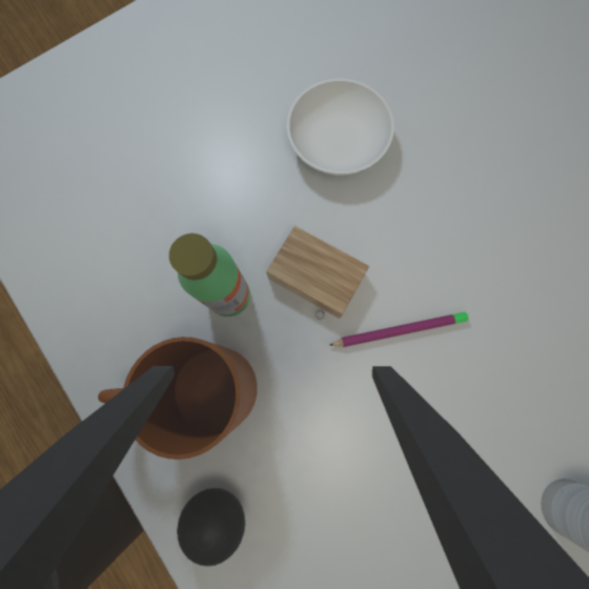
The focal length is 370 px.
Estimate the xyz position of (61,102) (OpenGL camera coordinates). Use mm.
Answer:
(-272, 224, -437)

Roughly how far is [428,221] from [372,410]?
20.6cm

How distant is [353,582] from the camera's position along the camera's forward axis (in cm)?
33.3

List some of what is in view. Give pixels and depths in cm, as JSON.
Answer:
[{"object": "bottle", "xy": [209, 275], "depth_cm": 26.7}, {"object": "mug", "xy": [194, 397], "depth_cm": 36.3}, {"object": "pen", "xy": [401, 329], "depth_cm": 36.8}, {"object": "bowl", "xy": [340, 126], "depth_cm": 42.1}, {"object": "ball", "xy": [210, 527], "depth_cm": 29.4}, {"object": "block", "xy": [317, 271], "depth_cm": 36.2}]

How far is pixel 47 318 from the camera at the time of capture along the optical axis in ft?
1.264

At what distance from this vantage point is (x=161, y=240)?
1.315 feet

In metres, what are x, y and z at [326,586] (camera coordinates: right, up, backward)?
(0.028, -0.259, -0.333)

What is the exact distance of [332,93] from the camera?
0.412 metres

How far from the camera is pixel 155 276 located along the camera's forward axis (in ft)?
1.289

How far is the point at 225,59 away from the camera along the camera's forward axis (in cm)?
44.6

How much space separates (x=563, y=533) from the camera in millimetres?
321

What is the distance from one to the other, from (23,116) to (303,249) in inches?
14.46

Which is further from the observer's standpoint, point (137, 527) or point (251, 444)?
point (137, 527)

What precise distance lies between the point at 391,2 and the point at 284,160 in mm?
249

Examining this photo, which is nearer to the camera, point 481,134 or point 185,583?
point 185,583

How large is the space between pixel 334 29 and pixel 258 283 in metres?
0.326

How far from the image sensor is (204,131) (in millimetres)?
427

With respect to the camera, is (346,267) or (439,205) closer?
(346,267)
